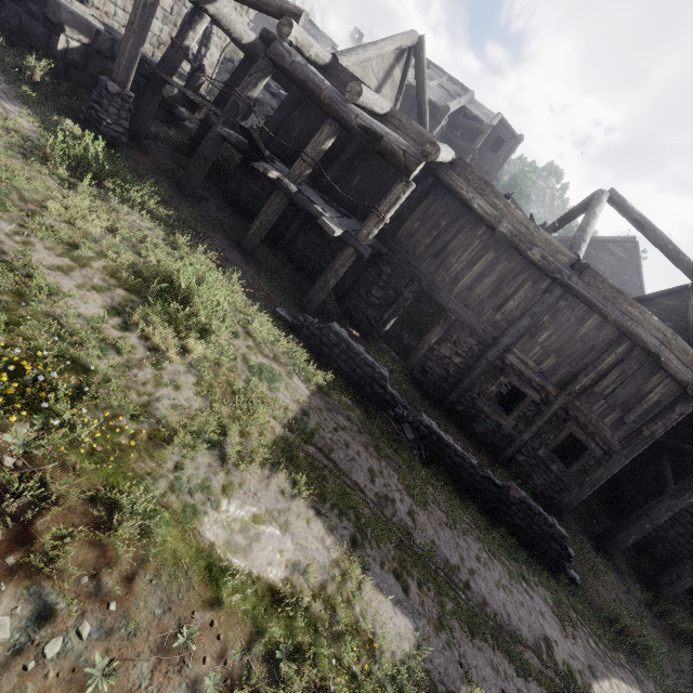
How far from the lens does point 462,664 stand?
14.6 feet

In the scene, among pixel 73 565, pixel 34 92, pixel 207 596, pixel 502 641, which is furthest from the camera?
pixel 34 92

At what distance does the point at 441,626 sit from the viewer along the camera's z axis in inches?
186

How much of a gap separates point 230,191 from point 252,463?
984 centimetres

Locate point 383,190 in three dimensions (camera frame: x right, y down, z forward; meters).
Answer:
(1.11, -4.65, 10.29)

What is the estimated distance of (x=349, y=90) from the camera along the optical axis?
7.96 m

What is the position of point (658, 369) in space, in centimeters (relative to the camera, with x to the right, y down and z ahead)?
(868, 65, 963)

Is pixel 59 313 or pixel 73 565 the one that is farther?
pixel 59 313

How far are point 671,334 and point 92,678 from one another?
42.4ft

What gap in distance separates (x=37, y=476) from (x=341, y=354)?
5.72m

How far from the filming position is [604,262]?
2519cm

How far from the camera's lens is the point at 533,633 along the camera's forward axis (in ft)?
19.4

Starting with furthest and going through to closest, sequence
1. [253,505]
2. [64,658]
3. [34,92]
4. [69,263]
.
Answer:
[34,92], [69,263], [253,505], [64,658]

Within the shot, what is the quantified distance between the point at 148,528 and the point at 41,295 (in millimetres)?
3078

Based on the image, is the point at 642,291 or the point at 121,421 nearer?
the point at 121,421

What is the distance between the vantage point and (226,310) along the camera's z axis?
6.70m

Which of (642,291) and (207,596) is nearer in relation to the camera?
(207,596)

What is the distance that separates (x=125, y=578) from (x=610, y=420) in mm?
12080

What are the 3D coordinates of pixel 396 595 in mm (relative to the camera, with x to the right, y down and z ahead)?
(668, 3297, 4598)

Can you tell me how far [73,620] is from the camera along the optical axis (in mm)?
2600

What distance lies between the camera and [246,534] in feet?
12.7

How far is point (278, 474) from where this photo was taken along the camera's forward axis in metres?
4.64

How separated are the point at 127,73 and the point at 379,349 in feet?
30.8
